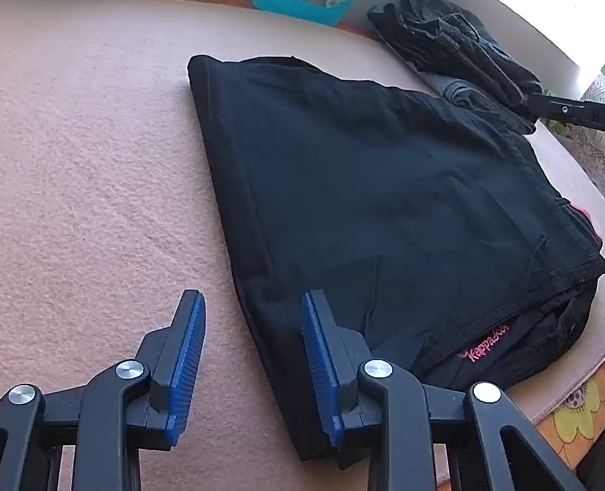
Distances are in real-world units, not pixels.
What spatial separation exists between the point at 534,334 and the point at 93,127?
27.7 cm

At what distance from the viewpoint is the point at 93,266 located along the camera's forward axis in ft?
0.424

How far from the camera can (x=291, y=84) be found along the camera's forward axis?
0.228 metres

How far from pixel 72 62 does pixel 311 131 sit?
0.188 metres

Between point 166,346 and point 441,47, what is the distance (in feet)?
1.507

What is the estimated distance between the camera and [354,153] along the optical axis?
21.5 centimetres

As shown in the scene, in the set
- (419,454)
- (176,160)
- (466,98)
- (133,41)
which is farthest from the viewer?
(466,98)

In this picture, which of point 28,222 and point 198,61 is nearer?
point 28,222

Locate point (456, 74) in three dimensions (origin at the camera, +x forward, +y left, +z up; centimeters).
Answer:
(40.2, -20.4, 21.1)

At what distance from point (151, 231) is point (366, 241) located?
0.099 metres

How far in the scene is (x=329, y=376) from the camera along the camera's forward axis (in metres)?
0.081

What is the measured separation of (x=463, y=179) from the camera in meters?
0.234

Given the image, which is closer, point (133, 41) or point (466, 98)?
point (133, 41)

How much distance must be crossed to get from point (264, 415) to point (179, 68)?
24.6cm

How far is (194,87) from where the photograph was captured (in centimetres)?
21.1

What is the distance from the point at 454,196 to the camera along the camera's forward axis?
0.717 feet

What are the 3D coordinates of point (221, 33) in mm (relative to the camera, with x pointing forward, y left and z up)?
(317, 77, 214)

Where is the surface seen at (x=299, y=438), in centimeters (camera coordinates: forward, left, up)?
(11.3, -0.1, -6.6)

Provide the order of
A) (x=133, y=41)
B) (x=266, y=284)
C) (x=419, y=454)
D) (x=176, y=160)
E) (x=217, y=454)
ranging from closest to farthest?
(x=419, y=454) → (x=217, y=454) → (x=266, y=284) → (x=176, y=160) → (x=133, y=41)

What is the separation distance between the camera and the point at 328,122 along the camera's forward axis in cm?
22.5

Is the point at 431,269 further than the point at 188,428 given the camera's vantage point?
Yes

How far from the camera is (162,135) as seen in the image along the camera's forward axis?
0.630 feet

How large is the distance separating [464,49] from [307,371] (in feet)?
1.450
